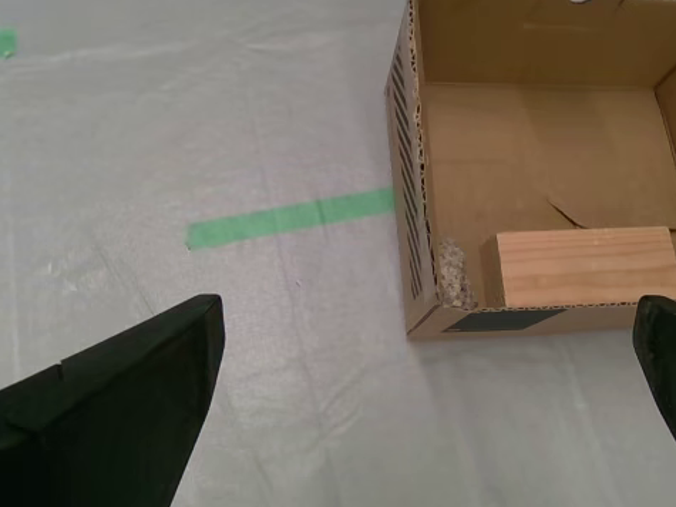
**Compared with the surface at column 673, row 409, is the surface at column 78, row 188 farther from the camera?**
Yes

**What's the distance from my viewpoint to the surface at column 235, row 101?**
40.5 cm

**How far does the camera sit from the surface at column 154, row 282?**
36.2 cm

**Work out how far the surface at column 357, row 117 is from the camera's viewpoint.**
40.6 cm

